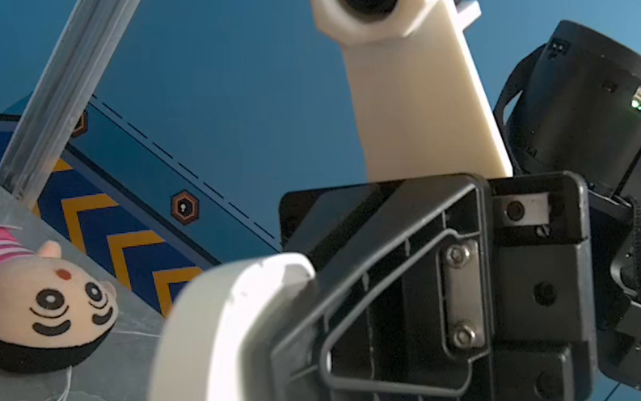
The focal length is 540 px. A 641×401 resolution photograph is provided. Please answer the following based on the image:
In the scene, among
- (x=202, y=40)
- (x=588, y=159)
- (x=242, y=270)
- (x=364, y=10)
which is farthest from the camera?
(x=202, y=40)

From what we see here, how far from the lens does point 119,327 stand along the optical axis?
0.709 meters

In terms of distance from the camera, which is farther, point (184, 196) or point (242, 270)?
point (184, 196)

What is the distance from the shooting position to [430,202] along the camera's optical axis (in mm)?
137

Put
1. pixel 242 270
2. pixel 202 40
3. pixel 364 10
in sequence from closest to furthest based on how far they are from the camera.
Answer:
pixel 242 270
pixel 364 10
pixel 202 40

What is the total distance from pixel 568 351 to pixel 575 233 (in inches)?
1.27

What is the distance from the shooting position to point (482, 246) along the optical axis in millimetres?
143

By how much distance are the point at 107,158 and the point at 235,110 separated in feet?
0.669

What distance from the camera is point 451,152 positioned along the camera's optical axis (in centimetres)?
16.8

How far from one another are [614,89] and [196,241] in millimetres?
698

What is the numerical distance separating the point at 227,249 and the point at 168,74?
0.237 m

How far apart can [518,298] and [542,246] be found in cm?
1.6

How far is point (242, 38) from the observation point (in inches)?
30.47

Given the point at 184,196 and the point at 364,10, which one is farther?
the point at 184,196

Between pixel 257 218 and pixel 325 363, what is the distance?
0.705 m

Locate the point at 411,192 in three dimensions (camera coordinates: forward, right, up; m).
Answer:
(0.151, 0.026, 0.002)

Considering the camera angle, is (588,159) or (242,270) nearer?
(242,270)

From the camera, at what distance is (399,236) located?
123 millimetres

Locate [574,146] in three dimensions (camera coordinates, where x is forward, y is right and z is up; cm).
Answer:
(20.2, 10.1, 2.0)

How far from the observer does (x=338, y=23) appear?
0.519 ft

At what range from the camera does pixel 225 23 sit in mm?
779

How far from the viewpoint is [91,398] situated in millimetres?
597

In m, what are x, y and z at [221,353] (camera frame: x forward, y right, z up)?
(0.074, -0.012, -0.019)
